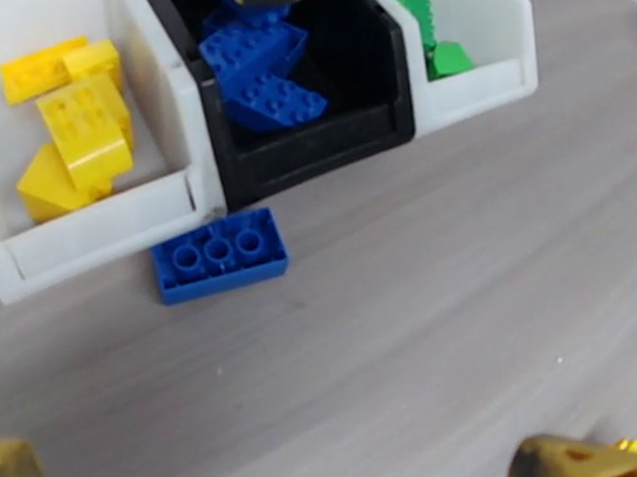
Suppose a toss meant for the blue brick at (233, 252) hit the yellow brick at (37, 73) instead. Did it go wide to the left or right of the target, as seen by the camera? Return JSON.
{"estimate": "left"}
Which direction, left or right from the camera's perspective, does the blue brick at (233, 252) travel if someone pushes it directly away from the yellow brick at (37, 73)? Return JSON.
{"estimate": "right"}
